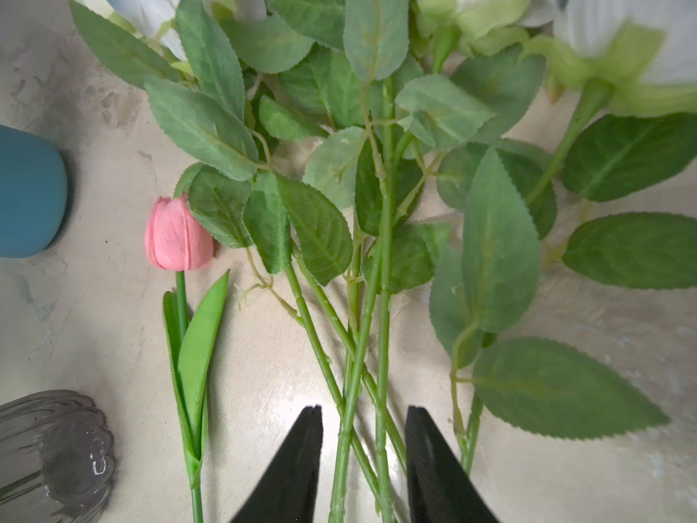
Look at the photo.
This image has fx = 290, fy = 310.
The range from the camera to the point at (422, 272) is 5.7 inches.
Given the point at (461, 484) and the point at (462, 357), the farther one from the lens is the point at (462, 357).
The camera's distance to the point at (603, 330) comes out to 4.8 inches.
